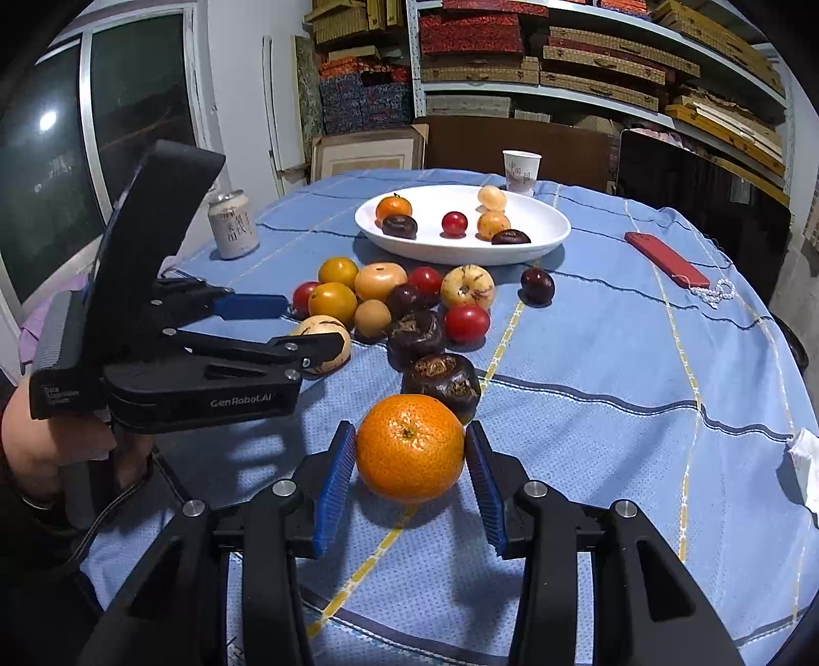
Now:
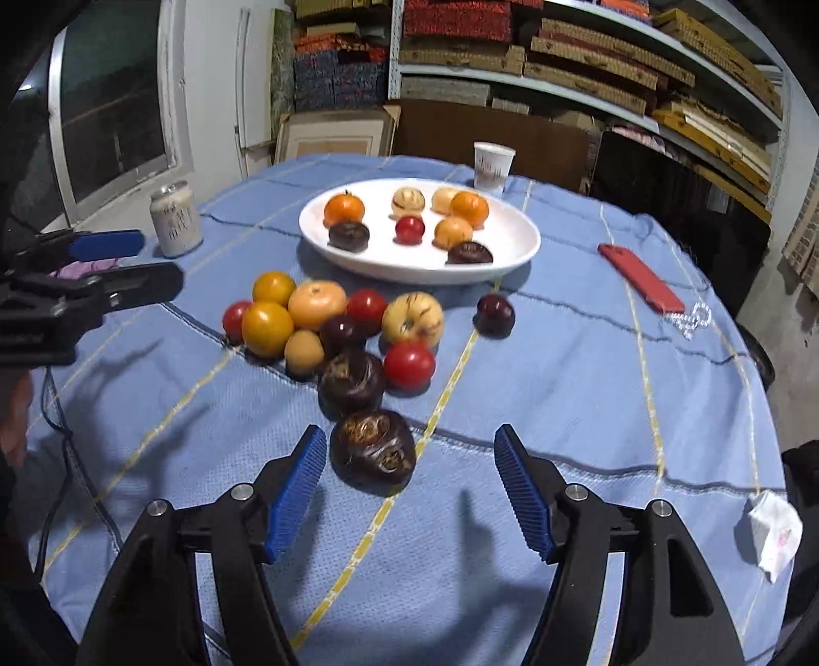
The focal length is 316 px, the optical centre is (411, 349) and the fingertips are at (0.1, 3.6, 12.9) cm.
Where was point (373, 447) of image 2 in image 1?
[443, 379]
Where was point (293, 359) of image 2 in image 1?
[363, 322]
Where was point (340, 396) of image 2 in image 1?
[410, 344]
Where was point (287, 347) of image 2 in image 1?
[357, 313]
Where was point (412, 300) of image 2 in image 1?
[467, 269]
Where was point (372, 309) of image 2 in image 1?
[431, 281]
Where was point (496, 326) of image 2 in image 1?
[539, 293]
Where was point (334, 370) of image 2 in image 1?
[403, 326]
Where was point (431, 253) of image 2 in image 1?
[476, 242]
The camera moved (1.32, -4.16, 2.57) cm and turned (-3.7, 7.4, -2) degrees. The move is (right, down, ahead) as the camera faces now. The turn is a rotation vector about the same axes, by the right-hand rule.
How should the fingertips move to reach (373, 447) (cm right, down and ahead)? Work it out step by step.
Same point in image 1: (443, 379)
Lens distortion: small
With the camera's turn undone = (443, 379) rotated by (3.7, -7.4, 2) degrees = (401, 359)
Disparity in y = 359 - 447 = -88 px
Pixels from centre = 359 - 349 = 10 px
Depth = (focal length × move down - pixels from centre × move ahead) / disparity = (316 × (-4.16) - 10 × 2.57) / (-88) = (-1314.56 - 25.7) / (-88) = -1340.26 / (-88) = 15.2 cm
Right of the camera ≈ -1.9 cm
Down from the camera ≈ 4.9 cm
From the fingertips = (right, down, depth) - fingertips = (-1.9, 4.9, 15.2) - (0.1, 3.6, 12.9) = (-2.0, 1.3, 2.3) cm
Between the fingers? no
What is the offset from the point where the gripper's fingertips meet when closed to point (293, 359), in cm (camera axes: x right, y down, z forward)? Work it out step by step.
Same point in image 1: (363, 322)
Lens distortion: small
With the camera's turn undone = (363, 322) rotated by (3.7, -7.4, 2) degrees = (321, 298)
Disparity in y = 298 - 359 = -61 px
Pixels from centre = 298 - 349 = -51 px
Depth = (focal length × move down - pixels from centre × move ahead) / disparity = (316 × (-4.16) - (-51) × 2.57) / (-61) = (-1314.56 - (-131.07)) / (-61) = -1183.49 / (-61) = 19.4 cm
Right of the camera ≈ -7.6 cm
Down from the camera ≈ 0.7 cm
From the fingertips = (right, down, depth) - fingertips = (-7.6, 0.7, 19.4) - (0.1, 3.6, 12.9) = (-7.7, -2.9, 6.5) cm
Between the fingers? no
